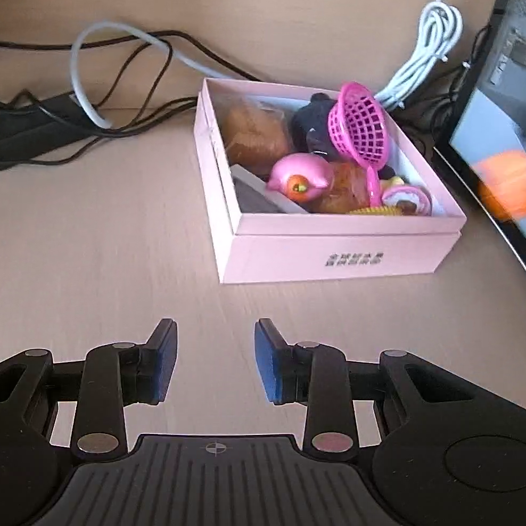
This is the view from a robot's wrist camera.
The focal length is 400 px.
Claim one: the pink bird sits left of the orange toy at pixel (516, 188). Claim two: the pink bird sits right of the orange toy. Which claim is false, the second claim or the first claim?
the second claim
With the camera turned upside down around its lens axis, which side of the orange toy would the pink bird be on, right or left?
right
